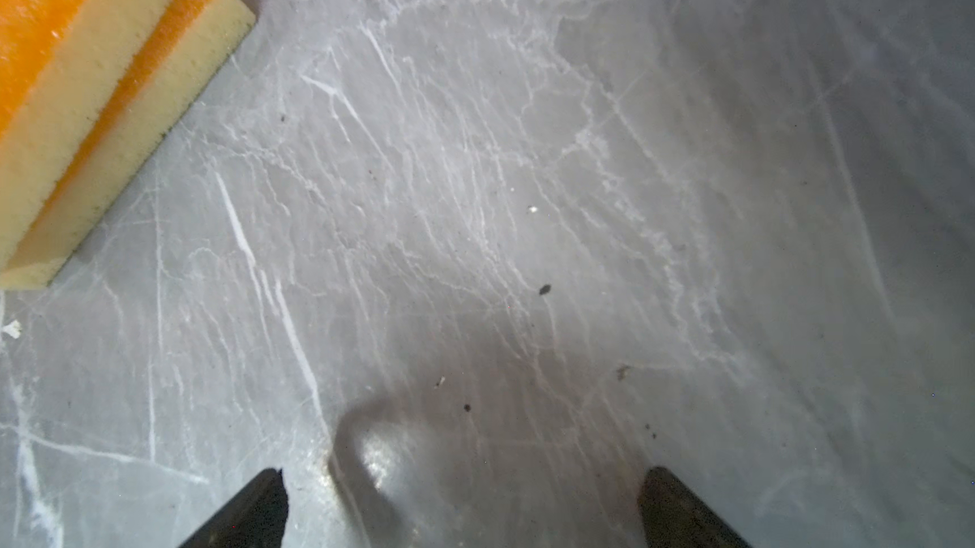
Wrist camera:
Along where the gripper points, the separation between its tips and the orange-topped rectangular foam sponge near <206, 21> is 3.0 in.
To reach the orange-topped rectangular foam sponge near <206, 21>, the hand has to go left.
